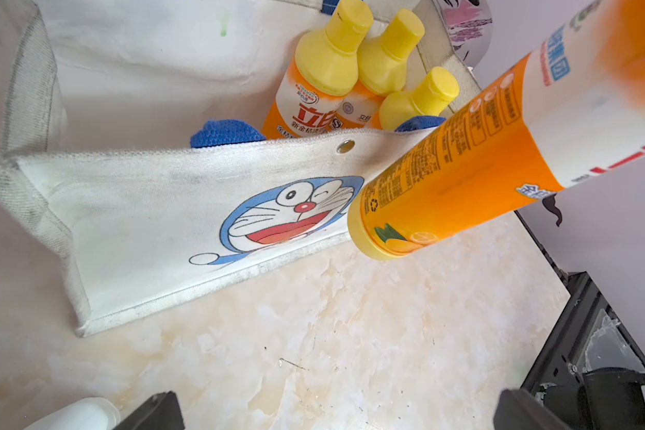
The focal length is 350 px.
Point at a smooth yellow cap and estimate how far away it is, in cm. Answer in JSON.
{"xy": [350, 22], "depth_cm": 24.3}
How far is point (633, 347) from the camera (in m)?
0.67
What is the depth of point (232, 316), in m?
0.36
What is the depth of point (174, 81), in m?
0.28
